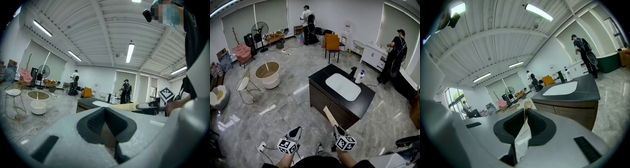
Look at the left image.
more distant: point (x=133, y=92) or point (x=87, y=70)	point (x=87, y=70)
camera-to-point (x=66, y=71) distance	3.96 meters
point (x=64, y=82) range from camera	3.89 meters
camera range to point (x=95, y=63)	4.10 meters
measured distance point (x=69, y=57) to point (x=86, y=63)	1.80 meters
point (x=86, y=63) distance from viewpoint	4.39 meters
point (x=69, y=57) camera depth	3.77 meters
